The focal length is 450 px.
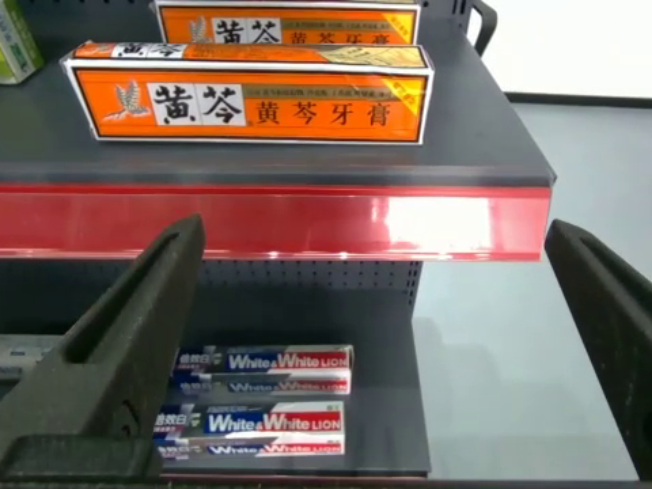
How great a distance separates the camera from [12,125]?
28.1 centimetres

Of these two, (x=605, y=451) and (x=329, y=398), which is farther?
(x=605, y=451)

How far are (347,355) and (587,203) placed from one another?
162.9 centimetres

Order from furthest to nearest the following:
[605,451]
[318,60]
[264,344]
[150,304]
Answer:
1. [605,451]
2. [264,344]
3. [318,60]
4. [150,304]

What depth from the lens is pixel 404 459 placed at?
52.7cm

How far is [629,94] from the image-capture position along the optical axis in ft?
7.819

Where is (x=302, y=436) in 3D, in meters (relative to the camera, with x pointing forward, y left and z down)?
(0.521, 0.028, 0.226)

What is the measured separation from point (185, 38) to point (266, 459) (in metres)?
0.449

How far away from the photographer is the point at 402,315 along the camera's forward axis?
664mm

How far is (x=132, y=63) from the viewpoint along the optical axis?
0.238m

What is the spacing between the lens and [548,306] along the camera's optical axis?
132.5 centimetres

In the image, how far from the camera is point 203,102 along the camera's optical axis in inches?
9.86

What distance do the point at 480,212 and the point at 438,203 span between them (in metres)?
0.024

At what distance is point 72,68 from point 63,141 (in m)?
0.047

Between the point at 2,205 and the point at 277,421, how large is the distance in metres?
0.387

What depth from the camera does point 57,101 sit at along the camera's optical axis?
305mm

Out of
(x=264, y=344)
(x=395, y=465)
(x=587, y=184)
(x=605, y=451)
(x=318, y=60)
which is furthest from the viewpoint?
(x=587, y=184)

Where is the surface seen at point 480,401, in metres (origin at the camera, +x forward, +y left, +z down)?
(1.131, -0.400, 0.408)

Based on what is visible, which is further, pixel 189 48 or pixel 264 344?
pixel 264 344

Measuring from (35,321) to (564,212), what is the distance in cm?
178.5

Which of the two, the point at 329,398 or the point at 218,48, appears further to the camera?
the point at 329,398

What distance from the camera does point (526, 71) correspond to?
2.253 meters

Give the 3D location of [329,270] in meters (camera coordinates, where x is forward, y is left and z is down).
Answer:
(0.699, -0.005, 0.042)
